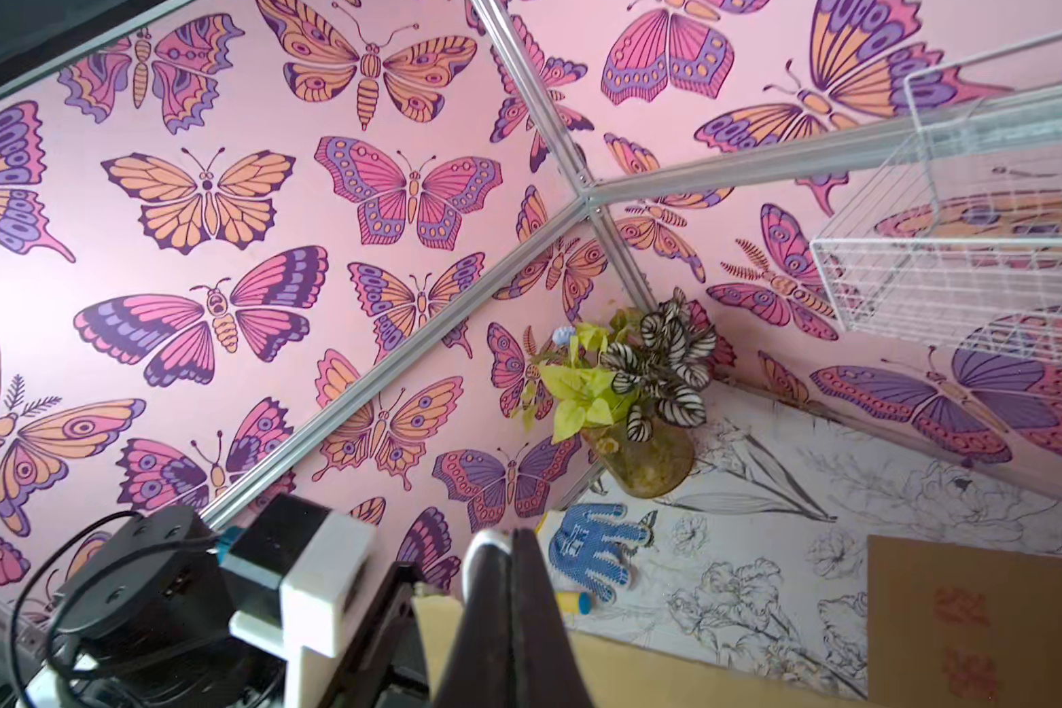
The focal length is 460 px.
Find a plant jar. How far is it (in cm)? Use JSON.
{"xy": [649, 467], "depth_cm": 72.5}
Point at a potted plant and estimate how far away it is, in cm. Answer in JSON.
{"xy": [626, 374], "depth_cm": 60.4}
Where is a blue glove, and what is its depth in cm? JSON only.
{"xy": [585, 550], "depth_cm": 73.3}
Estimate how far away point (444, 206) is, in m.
0.77
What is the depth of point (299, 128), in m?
0.68
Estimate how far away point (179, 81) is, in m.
0.62
